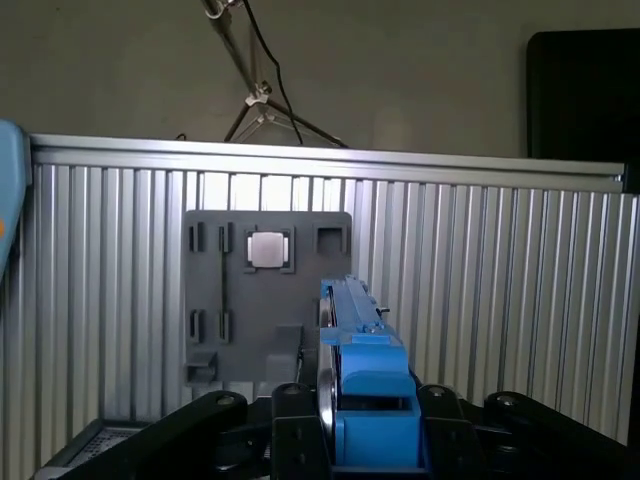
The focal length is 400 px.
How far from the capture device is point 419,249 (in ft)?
1.673

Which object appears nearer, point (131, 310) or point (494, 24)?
point (131, 310)

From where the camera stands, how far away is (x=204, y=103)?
130.6 cm

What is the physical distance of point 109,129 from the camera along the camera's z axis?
129.8cm

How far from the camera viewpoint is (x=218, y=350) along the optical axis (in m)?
0.494

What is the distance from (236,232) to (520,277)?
368 millimetres

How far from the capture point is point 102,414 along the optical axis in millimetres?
498

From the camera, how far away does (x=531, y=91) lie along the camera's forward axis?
1.263 meters

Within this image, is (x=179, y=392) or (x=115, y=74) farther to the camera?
(x=115, y=74)

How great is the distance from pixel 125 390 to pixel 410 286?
38.5cm

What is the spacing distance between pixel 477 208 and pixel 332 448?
46.4 cm

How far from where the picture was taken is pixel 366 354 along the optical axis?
0.114 meters

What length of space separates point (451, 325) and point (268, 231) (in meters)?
0.263

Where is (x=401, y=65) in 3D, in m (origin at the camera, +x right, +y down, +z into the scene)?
(0.275, -0.603, 1.320)

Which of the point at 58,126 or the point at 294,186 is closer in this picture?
the point at 294,186

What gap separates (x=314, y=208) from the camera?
1.644ft

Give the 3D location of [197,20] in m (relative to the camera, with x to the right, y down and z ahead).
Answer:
(-0.407, -0.751, 1.308)
